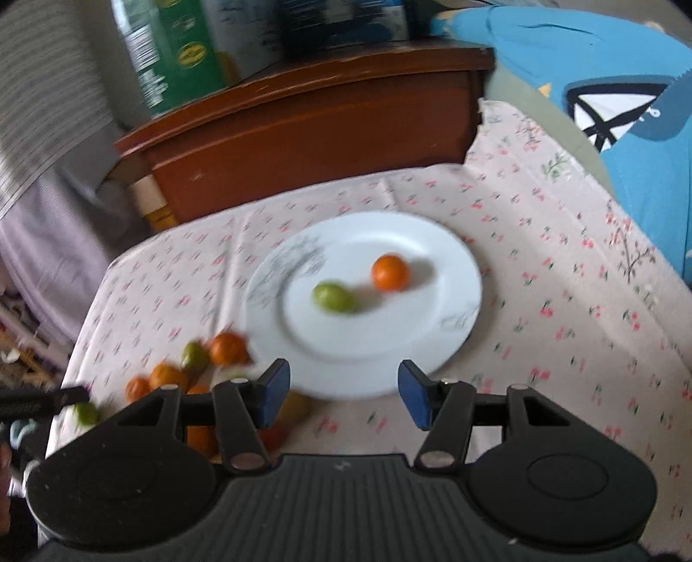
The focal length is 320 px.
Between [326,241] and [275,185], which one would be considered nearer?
[326,241]

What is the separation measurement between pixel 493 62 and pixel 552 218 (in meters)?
0.208

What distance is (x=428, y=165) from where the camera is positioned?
1.336 ft

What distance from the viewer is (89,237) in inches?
18.62

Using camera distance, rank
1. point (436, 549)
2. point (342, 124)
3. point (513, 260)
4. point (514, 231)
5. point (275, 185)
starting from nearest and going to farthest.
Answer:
point (436, 549) < point (513, 260) < point (514, 231) < point (342, 124) < point (275, 185)

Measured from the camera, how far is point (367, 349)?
240 mm

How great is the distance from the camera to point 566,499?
38 mm

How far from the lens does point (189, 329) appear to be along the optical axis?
0.982ft

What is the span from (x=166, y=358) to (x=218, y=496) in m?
0.280

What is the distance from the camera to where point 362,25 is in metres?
0.413

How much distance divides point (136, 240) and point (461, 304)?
642 mm

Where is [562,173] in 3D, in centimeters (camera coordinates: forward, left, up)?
(22.5, -19.7, 10.6)

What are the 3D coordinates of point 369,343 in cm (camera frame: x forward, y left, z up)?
(24.4, -2.1, -4.0)

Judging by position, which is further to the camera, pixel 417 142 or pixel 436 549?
pixel 417 142

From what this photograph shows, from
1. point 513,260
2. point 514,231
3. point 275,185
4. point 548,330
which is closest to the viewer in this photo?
point 548,330

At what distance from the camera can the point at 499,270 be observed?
272mm

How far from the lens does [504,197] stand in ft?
1.087

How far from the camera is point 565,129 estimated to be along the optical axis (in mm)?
204

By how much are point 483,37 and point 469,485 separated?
1.467 feet

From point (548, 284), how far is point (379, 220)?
0.598 ft

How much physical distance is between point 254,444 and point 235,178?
0.405 meters

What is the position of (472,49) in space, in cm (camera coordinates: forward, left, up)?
(27.3, -15.2, 28.2)

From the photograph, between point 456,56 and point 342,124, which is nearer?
point 456,56
